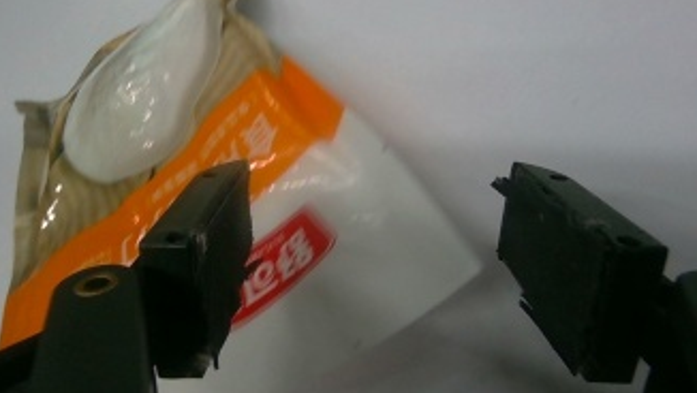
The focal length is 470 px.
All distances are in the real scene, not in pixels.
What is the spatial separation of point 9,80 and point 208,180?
0.970 ft

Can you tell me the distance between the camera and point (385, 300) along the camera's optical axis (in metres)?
0.127

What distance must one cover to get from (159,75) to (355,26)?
0.269ft

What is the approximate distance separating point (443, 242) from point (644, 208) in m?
0.049

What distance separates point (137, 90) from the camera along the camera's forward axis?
0.607ft

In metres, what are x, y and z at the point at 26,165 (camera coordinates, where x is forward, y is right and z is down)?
(0.216, -0.155, -0.015)

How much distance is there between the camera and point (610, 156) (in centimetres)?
12.5

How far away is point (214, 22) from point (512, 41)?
0.369 feet

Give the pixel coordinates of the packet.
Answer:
(249, 135)

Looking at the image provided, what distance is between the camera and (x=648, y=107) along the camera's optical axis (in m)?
0.126

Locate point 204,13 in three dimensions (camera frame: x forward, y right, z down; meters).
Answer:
(0.181, -0.058, -0.073)

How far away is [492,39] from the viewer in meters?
0.154

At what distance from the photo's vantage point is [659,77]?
12.8 cm

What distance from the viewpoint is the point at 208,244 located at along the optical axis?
2.97 inches

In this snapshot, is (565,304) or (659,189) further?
(659,189)

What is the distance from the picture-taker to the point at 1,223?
224 millimetres

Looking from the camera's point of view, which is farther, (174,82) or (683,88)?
(174,82)

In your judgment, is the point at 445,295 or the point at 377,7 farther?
the point at 377,7
